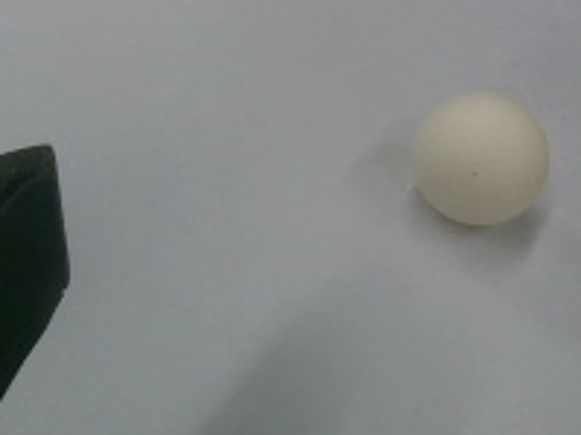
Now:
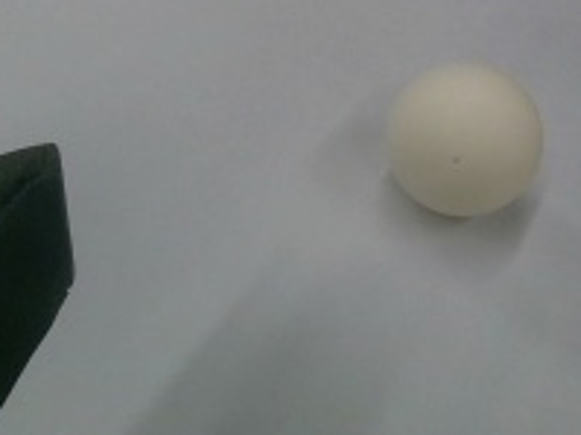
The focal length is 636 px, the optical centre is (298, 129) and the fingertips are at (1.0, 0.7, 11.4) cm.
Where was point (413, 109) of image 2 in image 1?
[435, 131]
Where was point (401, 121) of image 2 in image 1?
[425, 142]
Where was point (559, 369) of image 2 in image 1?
[567, 360]
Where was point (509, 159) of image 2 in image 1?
[521, 174]
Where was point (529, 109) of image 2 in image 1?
[538, 132]
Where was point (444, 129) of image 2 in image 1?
[463, 148]
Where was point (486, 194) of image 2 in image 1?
[501, 205]
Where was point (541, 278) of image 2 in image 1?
[551, 281]
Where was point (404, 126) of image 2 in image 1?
[427, 146]
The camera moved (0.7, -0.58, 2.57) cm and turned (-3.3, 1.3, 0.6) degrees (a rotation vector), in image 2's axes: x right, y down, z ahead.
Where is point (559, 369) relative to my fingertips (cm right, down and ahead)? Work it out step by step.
Match in image 1: (567, 360)
Lens distortion: small
Without the rotation = (567, 360) rotated by (3.3, -1.3, -0.6) degrees = (547, 315)
Parallax in y = 315 − 369 = -54 px
Pixels from centre = 315 − 129 = 186 px
Depth = (focal length × move down − pixels from centre × move ahead) / parallax = (636 × (-0.58) − 186 × 2.57) / (-54) = (-368.88 − 478.02) / (-54) = -846.9 / (-54) = 15.7 cm
Right of the camera = (x − centre x) × depth / focal length = (559 − 298) × 15.7 / 636 = 6.4 cm
Down from the camera = (y − centre y) × depth / focal length = (369 − 129) × 15.7 / 636 = 5.9 cm
Offset = (right, down, depth) − fingertips = (6.4, 5.9, 15.7) − (1.0, 0.7, 11.4) = (5.4, 5.2, 4.3) cm
Between the fingers? no
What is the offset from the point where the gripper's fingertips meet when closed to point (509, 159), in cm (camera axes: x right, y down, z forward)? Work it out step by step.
Match in image 1: (521, 174)
Lens distortion: small
Without the rotation = (521, 174) rotated by (3.3, -1.3, -0.6) degrees = (505, 135)
Parallax in y = 135 − 159 = -24 px
Pixels from centre = 135 − 129 = 6 px
Depth = (focal length × move down − pixels from centre × move ahead) / parallax = (636 × (-0.58) − 6 × 2.57) / (-24) = (-368.88 − 15.42) / (-24) = -384.3 / (-24) = 16.0 cm
Right of the camera = (x − centre x) × depth / focal length = (509 − 298) × 16.0 / 636 = 5.3 cm
Down from the camera = (y − centre y) × depth / focal length = (159 − 129) × 16.0 / 636 = 0.8 cm
Offset = (right, down, depth) − fingertips = (5.3, 0.8, 16.0) − (1.0, 0.7, 11.4) = (4.3, 0.1, 4.6) cm
Between the fingers? no
